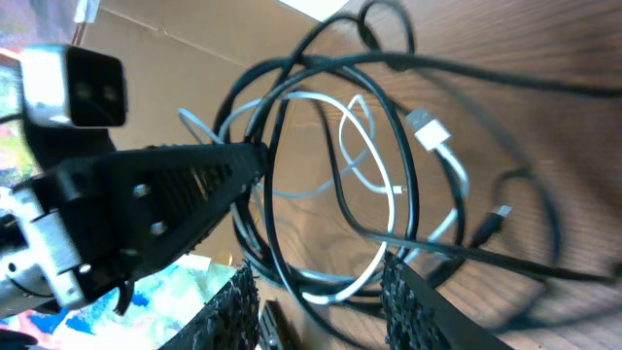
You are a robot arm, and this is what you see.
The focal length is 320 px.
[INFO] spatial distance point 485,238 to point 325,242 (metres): 0.294
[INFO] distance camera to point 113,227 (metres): 0.154
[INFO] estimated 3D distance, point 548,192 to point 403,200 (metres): 0.158
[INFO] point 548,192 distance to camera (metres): 0.223
